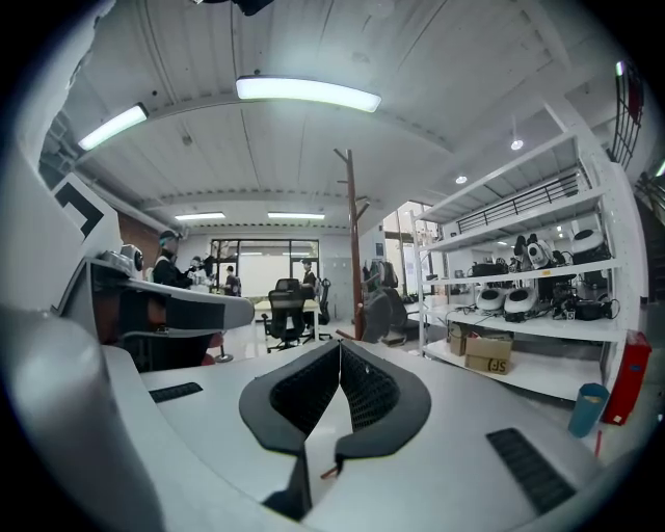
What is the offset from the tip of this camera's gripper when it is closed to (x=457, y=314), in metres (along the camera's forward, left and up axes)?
(1.269, -1.244, -0.468)

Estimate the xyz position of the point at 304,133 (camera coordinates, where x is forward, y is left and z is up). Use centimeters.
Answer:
(158.3, 42.2, 161.6)

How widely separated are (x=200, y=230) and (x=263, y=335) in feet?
12.239

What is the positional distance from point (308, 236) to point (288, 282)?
3.100 m

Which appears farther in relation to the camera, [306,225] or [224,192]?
[306,225]

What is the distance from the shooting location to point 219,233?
13.201ft

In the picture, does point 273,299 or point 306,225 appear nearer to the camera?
point 273,299

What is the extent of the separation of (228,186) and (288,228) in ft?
7.652

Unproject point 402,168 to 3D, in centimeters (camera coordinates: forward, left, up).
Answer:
(229.2, -106.1, 160.5)

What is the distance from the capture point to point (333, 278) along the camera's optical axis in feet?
14.570

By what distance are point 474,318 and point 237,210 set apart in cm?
463.9

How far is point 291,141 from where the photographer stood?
1.691m

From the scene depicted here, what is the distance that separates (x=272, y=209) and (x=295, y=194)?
0.924m

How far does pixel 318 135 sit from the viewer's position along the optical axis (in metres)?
1.631

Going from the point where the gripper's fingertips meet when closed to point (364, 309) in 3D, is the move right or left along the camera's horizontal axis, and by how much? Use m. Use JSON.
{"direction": "right", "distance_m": 0.095}

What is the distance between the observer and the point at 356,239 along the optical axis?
626mm

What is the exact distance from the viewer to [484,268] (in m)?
1.197

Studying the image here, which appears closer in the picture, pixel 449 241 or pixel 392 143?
pixel 449 241

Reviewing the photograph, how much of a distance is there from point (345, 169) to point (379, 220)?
2.012 metres

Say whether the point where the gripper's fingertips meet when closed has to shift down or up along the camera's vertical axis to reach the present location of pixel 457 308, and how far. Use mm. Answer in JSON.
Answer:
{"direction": "down", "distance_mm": 461}

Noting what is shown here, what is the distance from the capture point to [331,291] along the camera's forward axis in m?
4.391

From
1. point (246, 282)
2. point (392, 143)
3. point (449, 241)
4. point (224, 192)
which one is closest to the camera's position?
point (449, 241)

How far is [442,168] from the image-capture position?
6.258 feet

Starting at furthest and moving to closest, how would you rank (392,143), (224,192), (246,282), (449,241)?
(246,282) > (224,192) > (392,143) > (449,241)

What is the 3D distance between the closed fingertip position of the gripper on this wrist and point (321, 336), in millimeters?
2987

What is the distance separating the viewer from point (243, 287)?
164.62 inches

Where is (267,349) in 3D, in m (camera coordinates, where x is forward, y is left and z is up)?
(2.163, 1.122, -1.335)
